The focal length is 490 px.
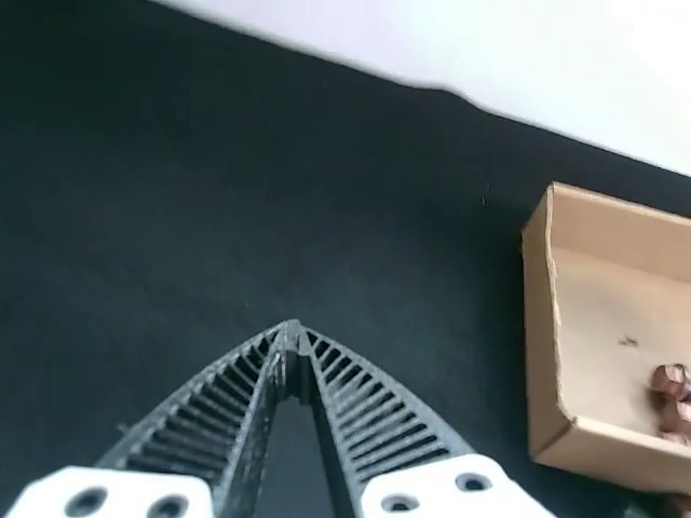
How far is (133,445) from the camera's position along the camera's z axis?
0.278 ft

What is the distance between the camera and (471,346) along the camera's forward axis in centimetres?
35.3

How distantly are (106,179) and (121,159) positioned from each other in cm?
3.3

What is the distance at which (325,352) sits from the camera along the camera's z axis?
0.116m

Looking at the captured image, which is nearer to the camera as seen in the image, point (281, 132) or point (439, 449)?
point (439, 449)

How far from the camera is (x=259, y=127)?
0.502 metres

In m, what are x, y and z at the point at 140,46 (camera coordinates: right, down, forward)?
(-0.253, -0.256, 0.600)

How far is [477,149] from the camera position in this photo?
1.735 ft

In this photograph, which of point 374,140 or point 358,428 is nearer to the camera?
point 358,428

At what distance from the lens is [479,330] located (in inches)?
14.34

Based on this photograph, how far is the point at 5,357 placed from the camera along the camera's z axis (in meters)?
0.289

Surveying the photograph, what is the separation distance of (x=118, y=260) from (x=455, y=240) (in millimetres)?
268

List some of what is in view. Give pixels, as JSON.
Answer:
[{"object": "cardboard box", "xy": [555, 324]}]

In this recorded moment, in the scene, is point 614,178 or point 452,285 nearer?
point 452,285

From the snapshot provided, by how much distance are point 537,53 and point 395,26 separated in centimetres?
16.5

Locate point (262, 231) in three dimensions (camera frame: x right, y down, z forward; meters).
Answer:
(-0.068, -0.019, 0.391)

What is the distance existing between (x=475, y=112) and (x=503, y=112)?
3.7cm

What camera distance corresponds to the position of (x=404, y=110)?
572 mm
